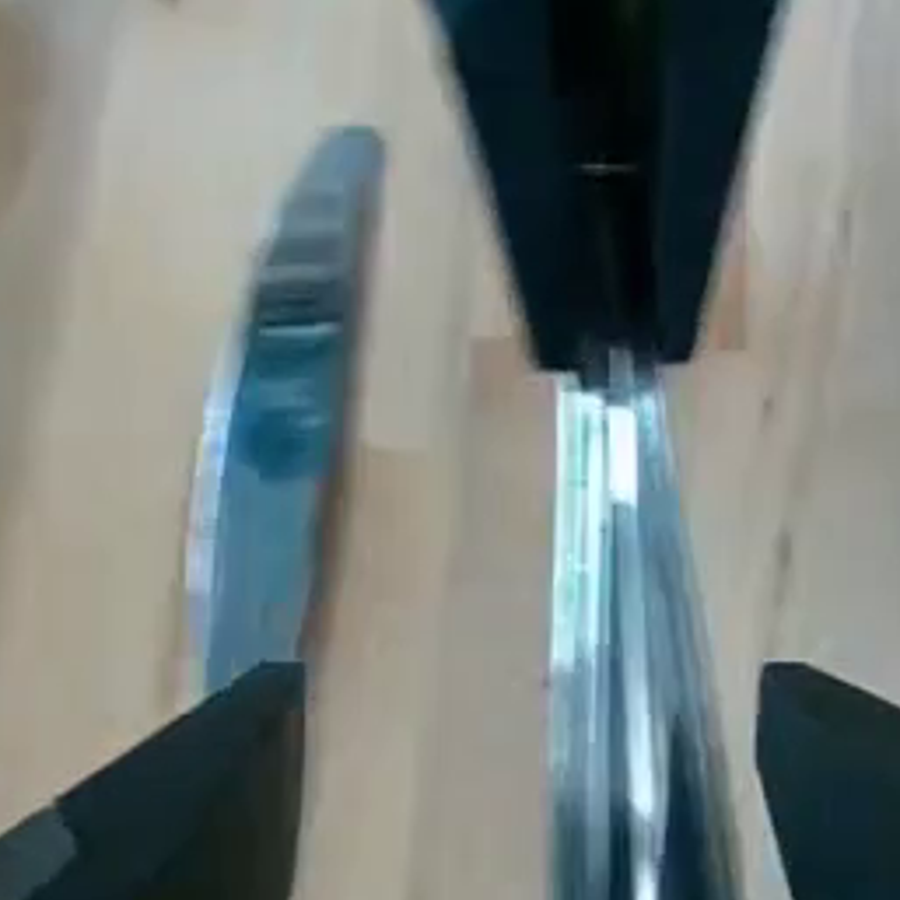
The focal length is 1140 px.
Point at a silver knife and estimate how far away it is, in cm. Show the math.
Position in the image: (267, 467)
Edges: (210, 399), (345, 420)
Span in the image = √((345 − 210)² + (420 − 399)²) = 137 px
True span ≈ 2.3 cm
Distance = focal length × true span ÷ span in the image = 1140 × 2.3 ÷ 137 = 19.1 cm
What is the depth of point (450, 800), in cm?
16.3
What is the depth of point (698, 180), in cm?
11.3
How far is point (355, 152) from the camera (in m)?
0.200
